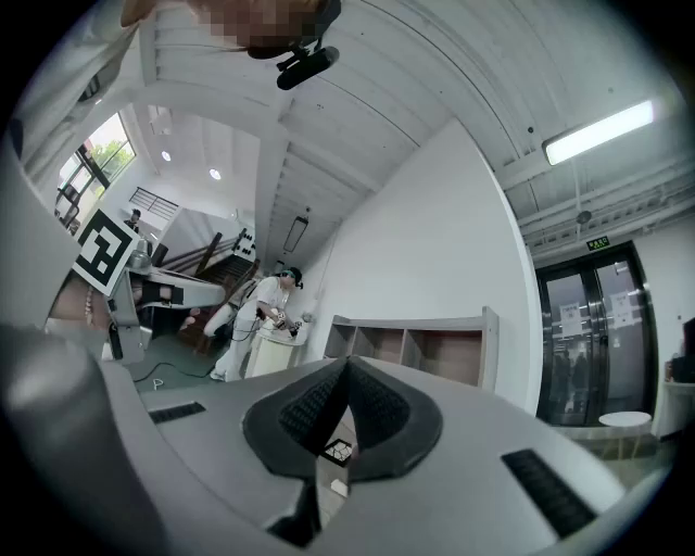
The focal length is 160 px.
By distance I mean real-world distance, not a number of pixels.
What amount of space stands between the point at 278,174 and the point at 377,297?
200.8 centimetres

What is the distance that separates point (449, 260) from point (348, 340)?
2.565 feet

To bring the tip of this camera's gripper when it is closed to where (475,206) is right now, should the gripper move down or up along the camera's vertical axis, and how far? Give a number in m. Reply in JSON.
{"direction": "up", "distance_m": 0.367}

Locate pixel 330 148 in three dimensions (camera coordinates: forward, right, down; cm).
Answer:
(145.9, -20.1, -135.6)

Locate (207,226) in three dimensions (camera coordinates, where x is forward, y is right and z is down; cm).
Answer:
(335.7, -366.4, -130.6)

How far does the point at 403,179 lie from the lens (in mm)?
1311

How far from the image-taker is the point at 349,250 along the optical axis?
175.6cm

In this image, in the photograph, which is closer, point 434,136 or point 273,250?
point 434,136

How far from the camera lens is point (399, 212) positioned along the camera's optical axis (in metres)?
1.162

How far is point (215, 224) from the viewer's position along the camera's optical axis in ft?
12.007

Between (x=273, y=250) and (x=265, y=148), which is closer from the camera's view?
(x=265, y=148)

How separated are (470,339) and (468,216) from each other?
20.62 inches

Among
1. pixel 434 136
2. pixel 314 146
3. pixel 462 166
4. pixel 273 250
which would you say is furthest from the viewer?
pixel 273 250

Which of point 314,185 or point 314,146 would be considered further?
point 314,185

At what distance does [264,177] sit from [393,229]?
1939 mm

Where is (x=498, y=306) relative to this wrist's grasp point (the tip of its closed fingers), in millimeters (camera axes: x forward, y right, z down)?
(295, 471, 40)

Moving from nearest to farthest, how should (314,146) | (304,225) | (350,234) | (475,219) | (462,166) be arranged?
(475,219) < (462,166) < (314,146) < (350,234) < (304,225)

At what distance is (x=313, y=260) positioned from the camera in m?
3.376

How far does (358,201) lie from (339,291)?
135.9 cm

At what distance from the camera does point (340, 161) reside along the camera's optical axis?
4.747 feet

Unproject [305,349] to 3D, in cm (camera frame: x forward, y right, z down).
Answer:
(168.7, -48.5, 79.7)

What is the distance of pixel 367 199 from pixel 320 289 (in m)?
1.290

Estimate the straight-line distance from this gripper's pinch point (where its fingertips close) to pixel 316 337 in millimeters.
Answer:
1592

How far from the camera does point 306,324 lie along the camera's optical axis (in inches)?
67.72

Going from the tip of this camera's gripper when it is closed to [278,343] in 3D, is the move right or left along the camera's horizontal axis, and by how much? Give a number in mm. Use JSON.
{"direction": "left", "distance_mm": 614}

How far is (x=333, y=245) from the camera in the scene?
7.942 ft

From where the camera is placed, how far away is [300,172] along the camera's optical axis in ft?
6.147
